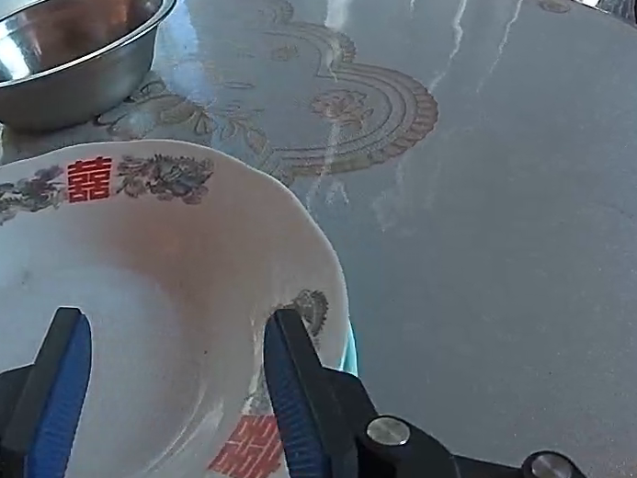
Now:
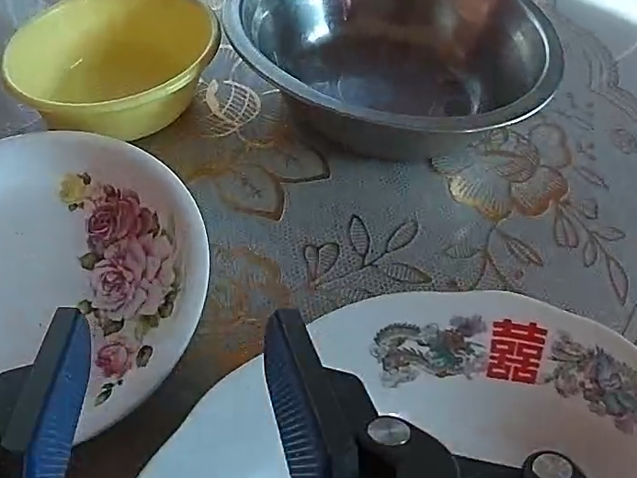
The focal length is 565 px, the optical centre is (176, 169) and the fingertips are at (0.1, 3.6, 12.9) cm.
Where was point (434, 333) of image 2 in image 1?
[24, 184]
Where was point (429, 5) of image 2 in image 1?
[92, 23]
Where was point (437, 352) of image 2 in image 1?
[28, 195]
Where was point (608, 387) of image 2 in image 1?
[170, 178]
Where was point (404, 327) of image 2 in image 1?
[2, 186]
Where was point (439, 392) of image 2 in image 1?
[35, 222]
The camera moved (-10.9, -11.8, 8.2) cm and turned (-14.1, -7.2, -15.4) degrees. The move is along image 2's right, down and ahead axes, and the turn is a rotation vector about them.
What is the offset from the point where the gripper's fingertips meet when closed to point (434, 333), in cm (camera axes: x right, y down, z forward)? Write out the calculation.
Match in image 1: (24, 184)
Lens distortion: too large to triangulate
Depth ≈ 15.8 cm
Right of the camera ≈ 8.0 cm
Down from the camera ≈ 5.1 cm
Offset = (right, down, depth) - fingertips = (8.0, 5.1, 15.8) - (0.1, 3.6, 12.9) = (7.9, 1.5, 2.9) cm
Would the fingertips close on that exact spot? no
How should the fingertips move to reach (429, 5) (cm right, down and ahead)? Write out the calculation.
Match in image 1: (92, 23)
Lens distortion: too large to triangulate
Depth ≈ 28.6 cm
Right of the camera ≈ 14.3 cm
Down from the camera ≈ -9.2 cm
Offset = (right, down, depth) - fingertips = (14.3, -9.2, 28.6) - (0.1, 3.6, 12.9) = (14.2, -12.8, 15.7) cm
Would the fingertips close on that exact spot? no
